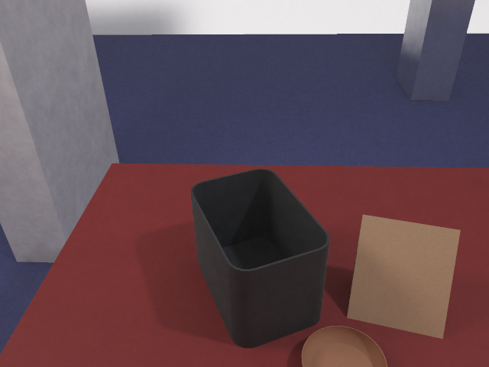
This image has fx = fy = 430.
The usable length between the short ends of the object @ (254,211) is 0.238m.
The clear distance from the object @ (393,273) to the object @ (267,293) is 0.045m.
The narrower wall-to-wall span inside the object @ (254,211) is 0.159m.
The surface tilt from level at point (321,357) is 0°.
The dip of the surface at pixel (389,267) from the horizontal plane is 57°.
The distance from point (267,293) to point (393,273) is 0.236m.
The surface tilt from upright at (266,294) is 0°.
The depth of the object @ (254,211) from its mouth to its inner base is 0.172m.
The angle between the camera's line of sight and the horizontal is 34°.
